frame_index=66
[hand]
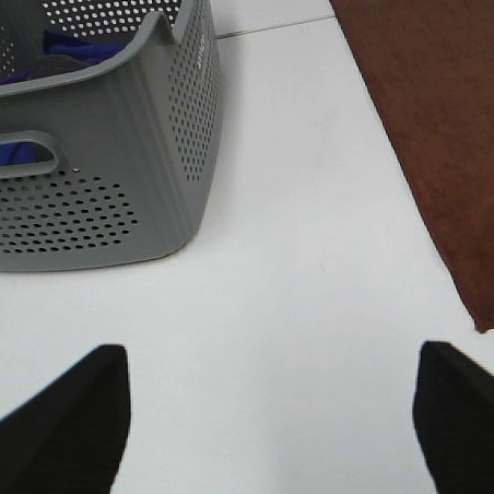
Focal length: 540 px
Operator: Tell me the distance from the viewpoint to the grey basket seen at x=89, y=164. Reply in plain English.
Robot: The depth is 37.4 cm.
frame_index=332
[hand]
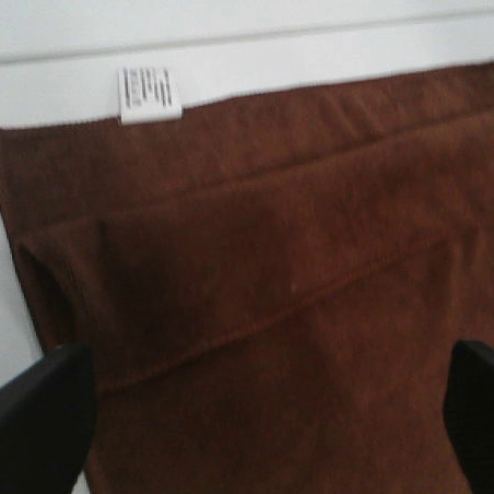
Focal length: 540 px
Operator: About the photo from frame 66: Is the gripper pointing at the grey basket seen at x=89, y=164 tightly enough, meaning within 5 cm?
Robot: No.
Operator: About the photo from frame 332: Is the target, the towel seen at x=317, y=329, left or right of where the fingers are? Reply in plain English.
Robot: The answer is right.
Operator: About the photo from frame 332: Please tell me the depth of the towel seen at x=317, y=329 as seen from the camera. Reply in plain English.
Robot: About 23.1 cm from the camera.
